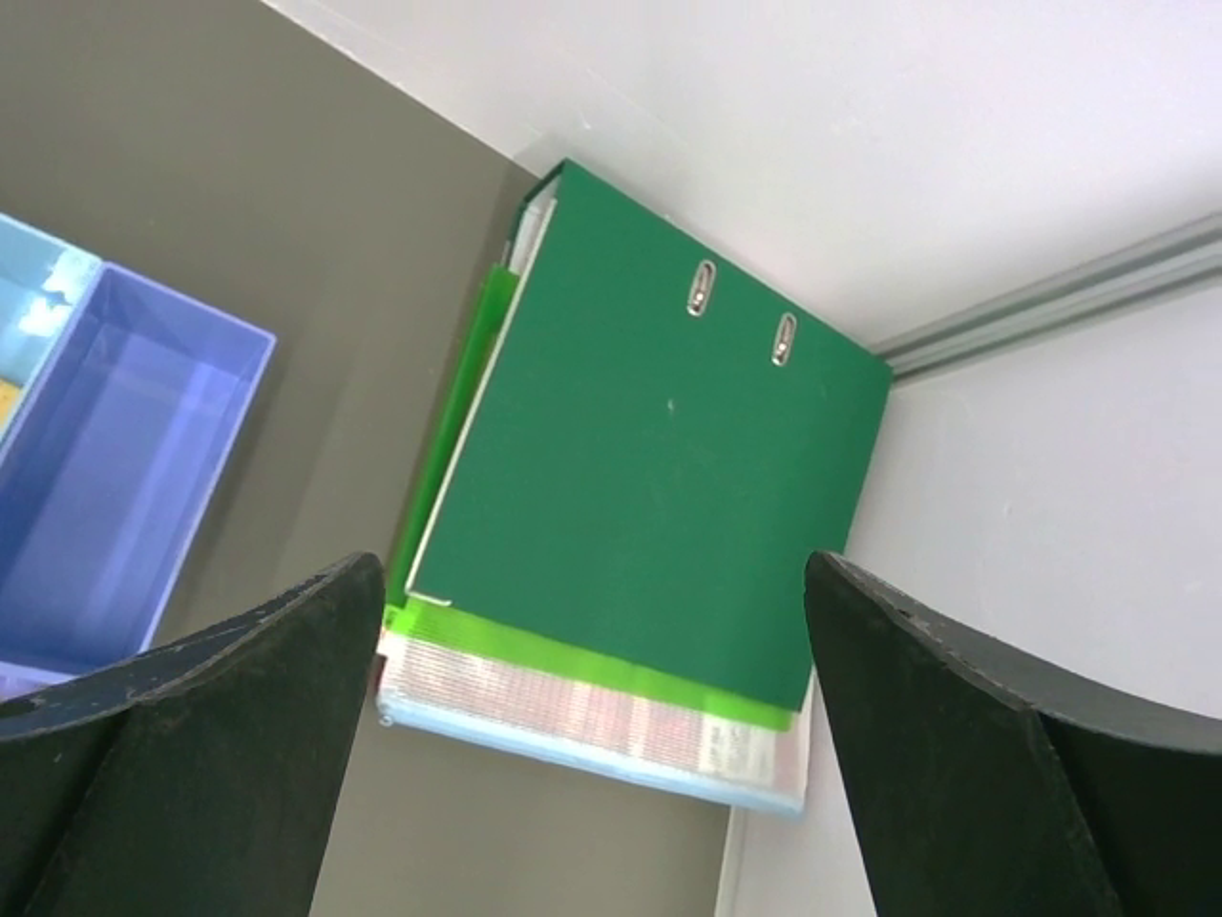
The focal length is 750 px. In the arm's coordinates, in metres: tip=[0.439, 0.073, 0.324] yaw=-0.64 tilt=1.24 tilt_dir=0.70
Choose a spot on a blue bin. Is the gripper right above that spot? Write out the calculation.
Blue bin: pixel (117, 447)
Spot straight below the gripper: (285, 643)
Offset right in the picture ≈ -0.090 m
Offset up in the picture ≈ 0.090 m
Picture right, in the arm's axes = (cos(yaw), sin(yaw)) = (cos(-0.64), sin(-0.64)) = (0.802, -0.597)
Picture up, in the arm's axes = (-sin(yaw), cos(yaw)) = (0.597, 0.802)
Move = offset right × picture right + offset up × picture up = -0.090 × (0.802, -0.597) + 0.090 × (0.597, 0.802) = (-0.018, 0.126) m
Goal = tip + move = (0.439, 0.073) + (-0.018, 0.126) = (0.421, 0.199) m
Distance to move = √((-0.018)² + 0.126²) = 0.127 m
Lined up (within 0.02 m)? 0.127 ≥ 0.02, so no
